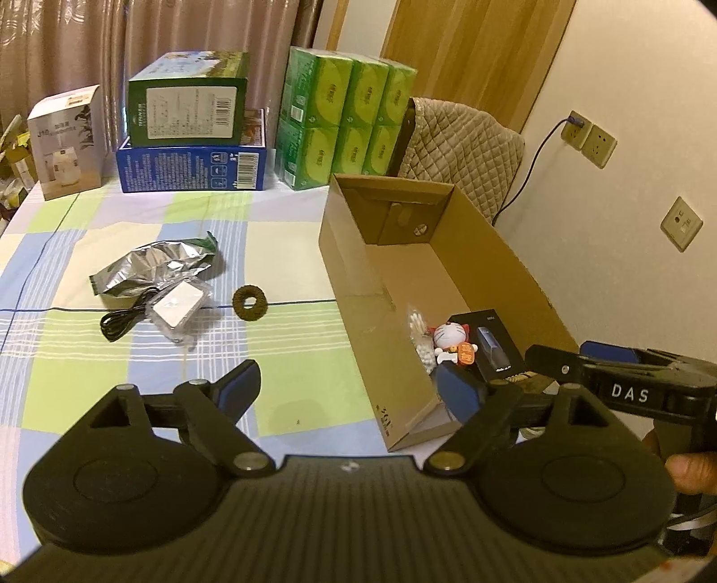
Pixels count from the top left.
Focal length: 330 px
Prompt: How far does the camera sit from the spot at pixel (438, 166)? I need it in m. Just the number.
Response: 0.799

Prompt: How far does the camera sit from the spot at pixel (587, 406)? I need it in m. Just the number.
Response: 0.073

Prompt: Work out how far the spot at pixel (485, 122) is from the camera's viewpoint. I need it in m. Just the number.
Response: 0.755

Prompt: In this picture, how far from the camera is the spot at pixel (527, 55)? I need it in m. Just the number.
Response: 0.652

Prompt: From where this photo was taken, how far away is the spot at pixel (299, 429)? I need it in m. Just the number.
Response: 0.323

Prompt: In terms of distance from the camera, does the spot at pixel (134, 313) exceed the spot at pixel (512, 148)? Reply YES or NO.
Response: NO

